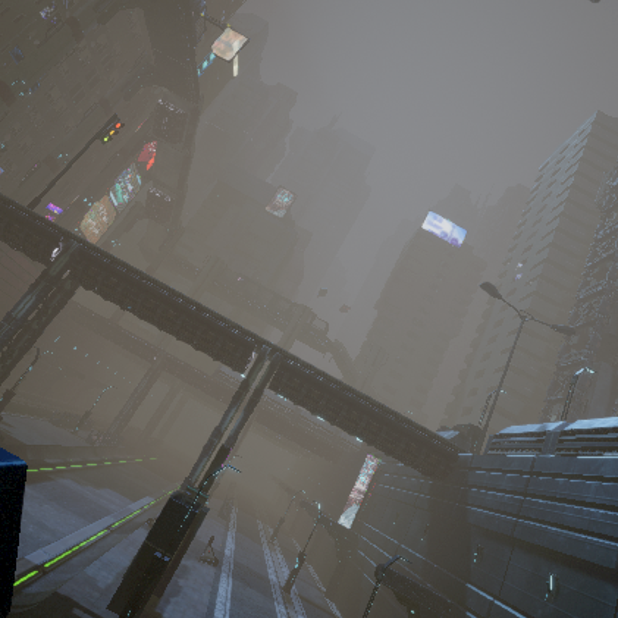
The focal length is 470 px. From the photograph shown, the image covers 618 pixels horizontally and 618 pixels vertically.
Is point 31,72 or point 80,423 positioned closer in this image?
point 31,72

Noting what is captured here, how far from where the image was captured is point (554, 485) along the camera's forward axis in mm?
18709

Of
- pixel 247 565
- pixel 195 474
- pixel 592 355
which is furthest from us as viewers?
pixel 592 355

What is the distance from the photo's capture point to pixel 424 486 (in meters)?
31.0

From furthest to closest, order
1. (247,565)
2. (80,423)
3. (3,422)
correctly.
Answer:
(80,423)
(3,422)
(247,565)

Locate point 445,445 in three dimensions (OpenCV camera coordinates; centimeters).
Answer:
(856, 835, 2929)

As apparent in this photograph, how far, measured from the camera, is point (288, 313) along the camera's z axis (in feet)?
259

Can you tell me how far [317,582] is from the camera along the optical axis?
4202 centimetres

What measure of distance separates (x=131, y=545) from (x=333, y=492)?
115ft

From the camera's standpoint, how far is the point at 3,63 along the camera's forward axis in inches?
1744

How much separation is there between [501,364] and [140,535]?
51933 mm

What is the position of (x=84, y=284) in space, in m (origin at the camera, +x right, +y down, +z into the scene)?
(-13.65, -1.65, 29.57)

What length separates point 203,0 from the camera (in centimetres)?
4704

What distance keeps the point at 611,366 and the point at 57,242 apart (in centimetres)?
4556

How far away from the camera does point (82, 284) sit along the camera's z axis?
29627 mm

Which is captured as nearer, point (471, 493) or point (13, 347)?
point (471, 493)

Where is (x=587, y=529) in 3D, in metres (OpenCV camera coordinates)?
(9.52, 7.42, 15.96)

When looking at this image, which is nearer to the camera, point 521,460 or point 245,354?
point 521,460

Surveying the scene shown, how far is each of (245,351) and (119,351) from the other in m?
59.5

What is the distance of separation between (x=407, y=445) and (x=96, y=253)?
21.9 m

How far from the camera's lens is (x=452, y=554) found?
24.1m

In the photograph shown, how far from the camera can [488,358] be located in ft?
234

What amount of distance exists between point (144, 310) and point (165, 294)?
1.56 metres
